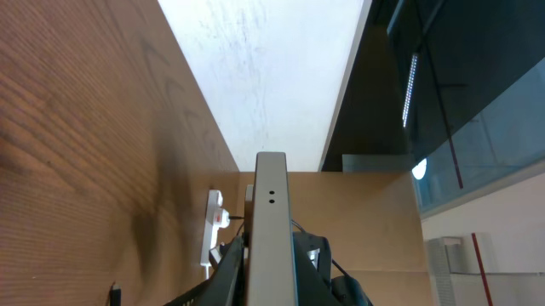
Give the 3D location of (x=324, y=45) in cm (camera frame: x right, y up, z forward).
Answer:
(10.2, 22.5, 57.3)

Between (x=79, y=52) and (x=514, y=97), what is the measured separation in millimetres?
3383

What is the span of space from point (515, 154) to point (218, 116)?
2954 mm

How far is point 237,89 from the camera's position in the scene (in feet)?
2.378

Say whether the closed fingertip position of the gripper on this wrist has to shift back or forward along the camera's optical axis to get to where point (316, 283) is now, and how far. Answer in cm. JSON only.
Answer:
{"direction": "back", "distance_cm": 2.6}

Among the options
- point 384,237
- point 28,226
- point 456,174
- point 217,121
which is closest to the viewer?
point 28,226

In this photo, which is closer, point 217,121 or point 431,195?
point 217,121

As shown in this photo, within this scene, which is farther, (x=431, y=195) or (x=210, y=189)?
(x=431, y=195)

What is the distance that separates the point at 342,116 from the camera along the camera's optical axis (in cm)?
90.4

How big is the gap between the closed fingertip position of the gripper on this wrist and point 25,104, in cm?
27.8

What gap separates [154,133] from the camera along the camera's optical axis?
479 mm

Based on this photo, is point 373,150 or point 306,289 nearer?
point 306,289

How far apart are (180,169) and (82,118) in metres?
0.297

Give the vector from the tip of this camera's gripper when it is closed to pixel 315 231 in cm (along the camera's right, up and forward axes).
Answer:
(16.9, -28.8, 104.5)

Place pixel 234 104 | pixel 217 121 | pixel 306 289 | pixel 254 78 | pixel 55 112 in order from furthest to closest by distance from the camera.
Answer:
pixel 217 121 → pixel 234 104 → pixel 254 78 → pixel 55 112 → pixel 306 289

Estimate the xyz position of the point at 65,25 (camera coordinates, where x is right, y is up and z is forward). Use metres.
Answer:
(-0.219, 0.134, 0.285)

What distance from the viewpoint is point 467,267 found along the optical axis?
2712 mm

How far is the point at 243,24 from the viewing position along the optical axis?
1.726 feet

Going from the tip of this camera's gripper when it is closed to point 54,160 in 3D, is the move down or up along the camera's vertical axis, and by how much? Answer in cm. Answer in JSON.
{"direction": "up", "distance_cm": 2.7}

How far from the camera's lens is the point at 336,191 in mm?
1206

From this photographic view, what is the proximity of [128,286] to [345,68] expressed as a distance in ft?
1.954

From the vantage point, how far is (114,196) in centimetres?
37.1

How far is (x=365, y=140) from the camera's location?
103.3 centimetres

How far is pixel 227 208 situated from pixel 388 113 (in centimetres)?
67.9

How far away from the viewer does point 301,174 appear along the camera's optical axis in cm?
126.2

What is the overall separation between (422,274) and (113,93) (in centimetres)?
115.5

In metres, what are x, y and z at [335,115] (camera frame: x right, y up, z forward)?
(0.180, 0.115, 0.824)
